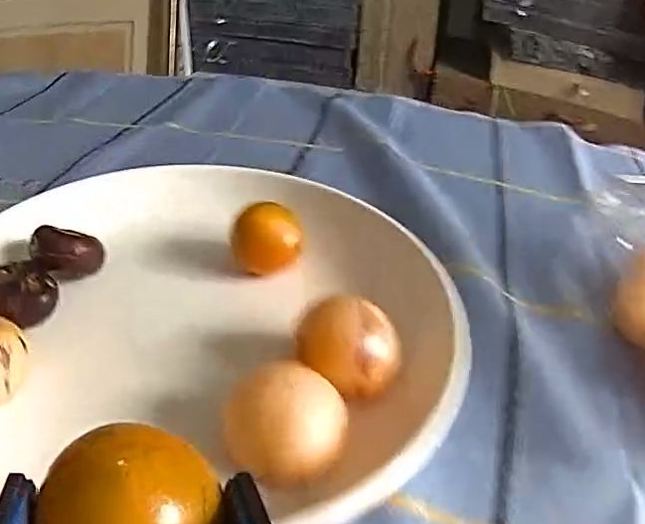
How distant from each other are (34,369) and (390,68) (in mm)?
1196

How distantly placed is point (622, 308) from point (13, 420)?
323mm

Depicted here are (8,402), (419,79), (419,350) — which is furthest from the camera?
(419,79)

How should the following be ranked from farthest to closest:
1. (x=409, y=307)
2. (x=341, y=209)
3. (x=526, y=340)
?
(x=341, y=209), (x=526, y=340), (x=409, y=307)

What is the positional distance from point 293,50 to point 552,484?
1231mm

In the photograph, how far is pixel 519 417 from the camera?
0.879 feet

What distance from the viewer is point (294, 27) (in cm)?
129.2

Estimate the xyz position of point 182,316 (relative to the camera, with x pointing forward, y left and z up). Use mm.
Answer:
(292, 69, -27)

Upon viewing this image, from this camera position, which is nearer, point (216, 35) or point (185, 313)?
point (185, 313)

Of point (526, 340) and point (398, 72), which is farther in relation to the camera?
point (398, 72)

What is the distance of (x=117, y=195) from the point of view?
0.344 m

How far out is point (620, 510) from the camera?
0.228 metres

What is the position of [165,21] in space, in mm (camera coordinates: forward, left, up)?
(1238, 310, 535)

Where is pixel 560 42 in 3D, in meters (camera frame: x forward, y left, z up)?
(1.142, -0.519, 0.449)

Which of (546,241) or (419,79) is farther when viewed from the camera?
(419,79)

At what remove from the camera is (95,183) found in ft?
1.123

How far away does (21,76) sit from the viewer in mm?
657

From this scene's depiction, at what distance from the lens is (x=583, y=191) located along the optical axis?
0.481 m

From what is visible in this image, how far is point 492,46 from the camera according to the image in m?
1.198

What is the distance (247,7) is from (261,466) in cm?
126.0

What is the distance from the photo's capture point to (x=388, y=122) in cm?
55.6

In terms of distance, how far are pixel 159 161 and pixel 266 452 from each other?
1.021ft

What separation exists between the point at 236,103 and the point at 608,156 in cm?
37.6
